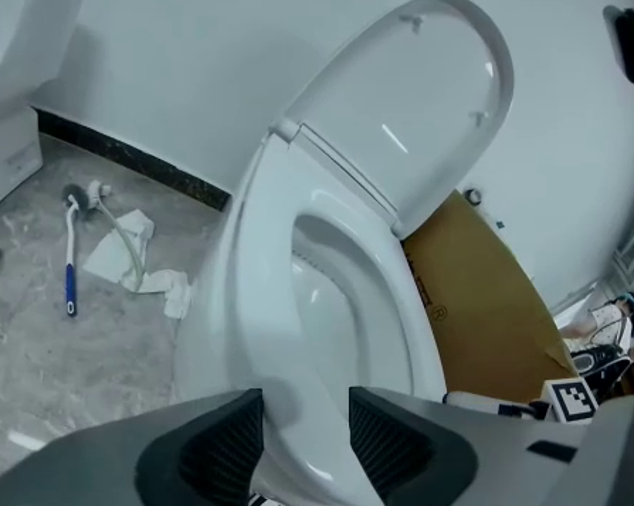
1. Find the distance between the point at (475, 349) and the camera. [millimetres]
About 324 millimetres from the camera.
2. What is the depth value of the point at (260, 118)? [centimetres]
I'd estimate 62 centimetres.
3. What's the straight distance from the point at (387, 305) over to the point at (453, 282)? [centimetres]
roughly 17 centimetres
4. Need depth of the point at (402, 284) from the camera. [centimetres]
Roughly 39 centimetres from the viewpoint.
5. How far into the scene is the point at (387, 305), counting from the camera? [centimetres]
Somewhere near 37 centimetres.
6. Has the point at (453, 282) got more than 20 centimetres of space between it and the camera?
yes
